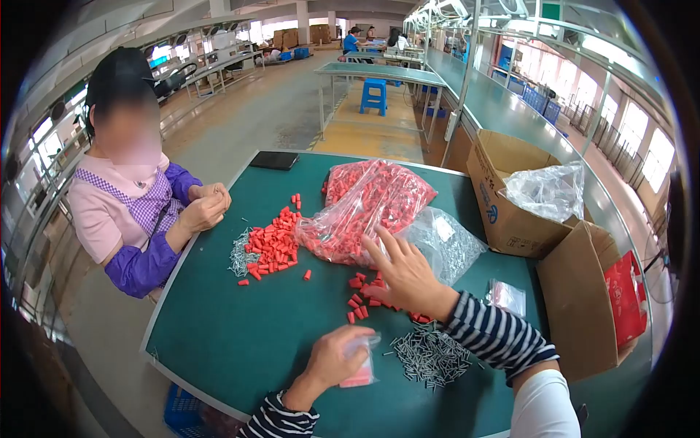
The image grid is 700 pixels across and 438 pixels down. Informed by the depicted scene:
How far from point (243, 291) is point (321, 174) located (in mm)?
410

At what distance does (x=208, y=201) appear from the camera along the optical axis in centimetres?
41.6

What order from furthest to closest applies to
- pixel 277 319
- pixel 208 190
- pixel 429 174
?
1. pixel 429 174
2. pixel 208 190
3. pixel 277 319

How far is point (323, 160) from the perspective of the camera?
713mm

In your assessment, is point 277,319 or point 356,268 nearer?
point 277,319

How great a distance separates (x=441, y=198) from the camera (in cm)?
60.9

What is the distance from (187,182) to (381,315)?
2.179 ft

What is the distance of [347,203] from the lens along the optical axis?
1.694ft

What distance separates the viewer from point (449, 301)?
28.2cm

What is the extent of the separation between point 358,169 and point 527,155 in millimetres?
640

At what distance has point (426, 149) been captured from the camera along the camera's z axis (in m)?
2.050

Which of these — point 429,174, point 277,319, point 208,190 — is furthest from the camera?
point 429,174

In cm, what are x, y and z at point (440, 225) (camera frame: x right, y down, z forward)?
(21.9, 0.5, 47.2)

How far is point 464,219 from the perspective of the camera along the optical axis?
0.559m

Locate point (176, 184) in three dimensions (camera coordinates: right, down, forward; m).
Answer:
(-0.539, -0.123, 0.570)

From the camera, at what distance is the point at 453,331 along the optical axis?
268mm

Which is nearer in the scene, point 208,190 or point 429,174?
point 208,190

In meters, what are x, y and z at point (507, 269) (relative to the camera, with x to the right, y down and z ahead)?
(0.419, 0.120, 0.453)

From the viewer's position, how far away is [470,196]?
2.054 feet

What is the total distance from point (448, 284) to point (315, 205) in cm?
38.1

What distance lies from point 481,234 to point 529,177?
206 millimetres

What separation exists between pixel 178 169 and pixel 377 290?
2.349 ft
